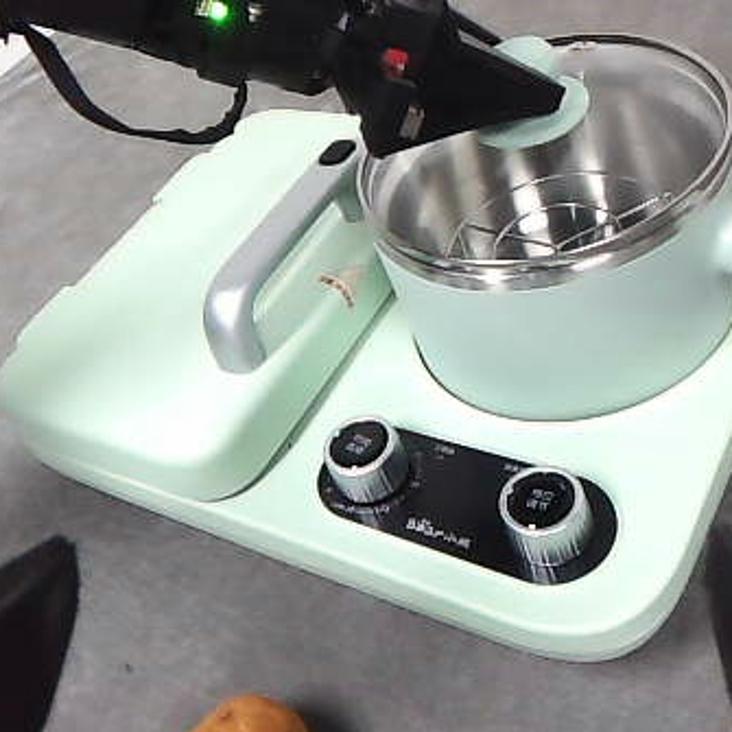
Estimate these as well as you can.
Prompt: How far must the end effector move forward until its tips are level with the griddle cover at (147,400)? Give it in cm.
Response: Roughly 31.4 centimeters

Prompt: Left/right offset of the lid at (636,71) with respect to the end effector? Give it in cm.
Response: 10.5 centimeters right

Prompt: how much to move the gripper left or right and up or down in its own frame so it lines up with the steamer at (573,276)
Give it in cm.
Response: 6.7 centimeters right and 4.2 centimeters down

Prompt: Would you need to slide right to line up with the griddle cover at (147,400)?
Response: No

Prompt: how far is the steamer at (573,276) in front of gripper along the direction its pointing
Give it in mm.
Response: Roughly 243 millimeters

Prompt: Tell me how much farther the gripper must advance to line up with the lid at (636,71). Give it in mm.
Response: Roughly 330 millimeters

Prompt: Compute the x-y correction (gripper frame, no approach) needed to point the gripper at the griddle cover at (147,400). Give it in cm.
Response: 11.4 centimeters left and 12.6 centimeters down

